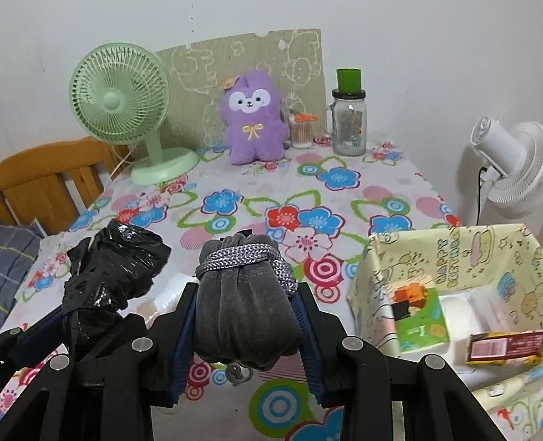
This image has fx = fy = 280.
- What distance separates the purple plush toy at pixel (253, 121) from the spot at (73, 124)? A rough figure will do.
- approx 56 cm
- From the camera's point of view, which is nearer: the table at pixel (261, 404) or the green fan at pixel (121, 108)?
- The nearer one is the table.
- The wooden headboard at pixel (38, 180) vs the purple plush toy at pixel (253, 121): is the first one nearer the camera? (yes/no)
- No
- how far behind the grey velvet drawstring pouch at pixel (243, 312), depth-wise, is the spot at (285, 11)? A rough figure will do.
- The spot at (285, 11) is 42 cm farther back.
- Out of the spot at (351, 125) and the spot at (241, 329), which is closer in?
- I'd say the spot at (241, 329).
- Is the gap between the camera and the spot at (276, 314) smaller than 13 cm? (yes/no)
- Yes
